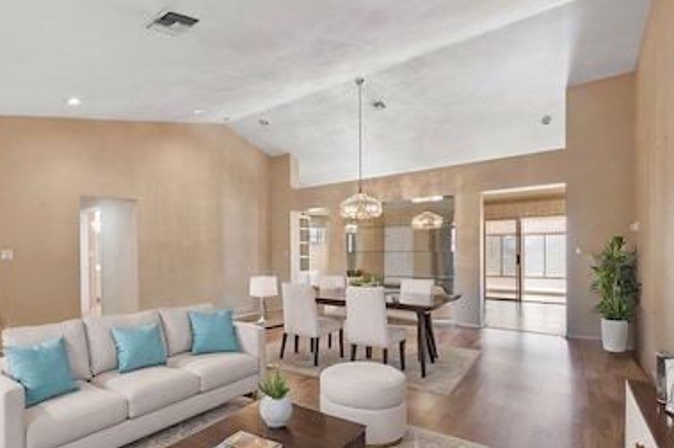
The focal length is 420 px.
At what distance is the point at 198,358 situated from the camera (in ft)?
10.8

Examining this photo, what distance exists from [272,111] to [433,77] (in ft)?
8.35

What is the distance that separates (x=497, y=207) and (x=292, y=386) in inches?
332

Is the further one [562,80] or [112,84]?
[562,80]

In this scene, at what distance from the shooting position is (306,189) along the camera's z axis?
8.93m

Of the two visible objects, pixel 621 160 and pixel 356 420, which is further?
pixel 621 160

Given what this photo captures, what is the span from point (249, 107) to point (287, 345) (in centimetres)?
362

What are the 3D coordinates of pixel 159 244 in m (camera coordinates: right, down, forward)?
(-2.97, 0.34, 6.56)

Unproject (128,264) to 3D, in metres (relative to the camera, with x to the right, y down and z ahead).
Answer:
(-3.38, 0.65, 6.30)

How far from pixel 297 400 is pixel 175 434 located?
4.06ft

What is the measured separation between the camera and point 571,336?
6689mm

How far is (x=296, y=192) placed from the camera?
29.2ft

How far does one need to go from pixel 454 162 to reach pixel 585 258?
247cm

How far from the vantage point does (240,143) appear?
8.33 meters

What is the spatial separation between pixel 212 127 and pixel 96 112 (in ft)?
8.02

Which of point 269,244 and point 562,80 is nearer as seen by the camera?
point 562,80

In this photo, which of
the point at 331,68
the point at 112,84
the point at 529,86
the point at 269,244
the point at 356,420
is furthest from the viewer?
the point at 269,244

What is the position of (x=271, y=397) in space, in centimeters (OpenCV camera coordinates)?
(-38, 97, 223)

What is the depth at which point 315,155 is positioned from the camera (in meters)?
8.43

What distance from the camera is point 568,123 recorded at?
269 inches

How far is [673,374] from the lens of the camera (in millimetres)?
2280

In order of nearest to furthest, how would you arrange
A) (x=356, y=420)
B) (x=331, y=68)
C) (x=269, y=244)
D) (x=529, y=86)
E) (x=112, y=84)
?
(x=356, y=420), (x=112, y=84), (x=331, y=68), (x=529, y=86), (x=269, y=244)

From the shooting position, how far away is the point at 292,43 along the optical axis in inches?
168
